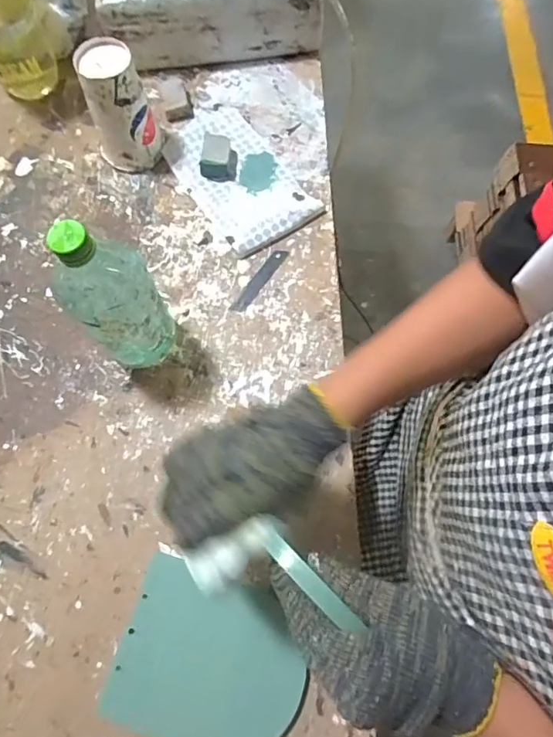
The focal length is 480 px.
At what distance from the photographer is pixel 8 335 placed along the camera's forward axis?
1.844 ft

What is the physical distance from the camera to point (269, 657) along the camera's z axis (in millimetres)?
460

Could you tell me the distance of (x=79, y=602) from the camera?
470 millimetres

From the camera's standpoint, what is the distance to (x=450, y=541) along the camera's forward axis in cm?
35.2

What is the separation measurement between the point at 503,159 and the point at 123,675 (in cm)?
131.7

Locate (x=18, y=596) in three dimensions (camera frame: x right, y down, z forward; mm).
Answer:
(-255, 226, 472)

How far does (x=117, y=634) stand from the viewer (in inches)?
18.18

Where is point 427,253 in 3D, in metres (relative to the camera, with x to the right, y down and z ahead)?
(0.520, -0.398, 1.661)

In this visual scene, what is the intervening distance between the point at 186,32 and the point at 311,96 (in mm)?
189

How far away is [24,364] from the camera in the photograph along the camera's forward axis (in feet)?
1.805

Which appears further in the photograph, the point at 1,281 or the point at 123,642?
the point at 1,281

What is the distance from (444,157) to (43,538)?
186.6 cm

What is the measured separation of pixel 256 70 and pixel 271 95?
0.053m

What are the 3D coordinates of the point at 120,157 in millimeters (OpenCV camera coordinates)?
(-201, -272, 620)

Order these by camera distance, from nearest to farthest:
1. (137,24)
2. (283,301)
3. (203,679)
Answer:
(203,679)
(283,301)
(137,24)

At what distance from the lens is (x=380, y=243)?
63.60 inches

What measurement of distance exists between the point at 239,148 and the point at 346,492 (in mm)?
466

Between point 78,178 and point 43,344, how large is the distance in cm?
24.1

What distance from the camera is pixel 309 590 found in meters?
0.299

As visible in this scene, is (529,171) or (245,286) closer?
(245,286)

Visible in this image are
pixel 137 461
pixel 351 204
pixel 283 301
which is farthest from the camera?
pixel 351 204

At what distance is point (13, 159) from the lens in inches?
25.60

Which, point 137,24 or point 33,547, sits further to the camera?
point 137,24
